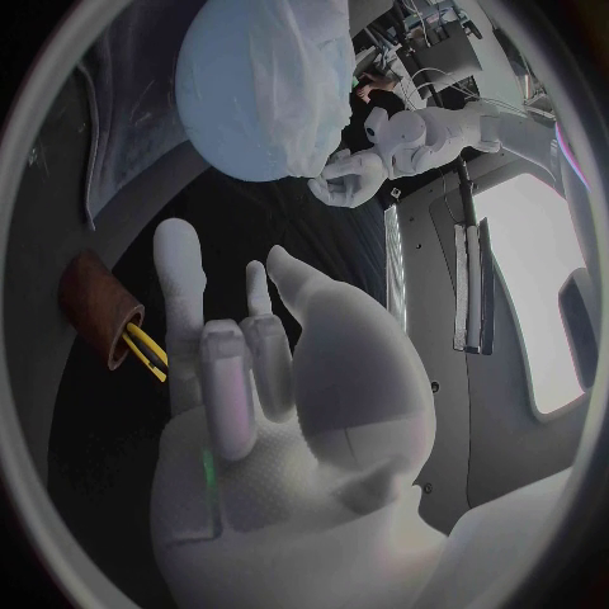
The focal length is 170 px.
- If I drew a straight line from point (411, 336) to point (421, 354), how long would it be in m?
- Just about 0.18 m.
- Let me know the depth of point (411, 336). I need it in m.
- Looks like 1.43 m.
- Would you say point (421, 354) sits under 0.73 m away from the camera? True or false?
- false
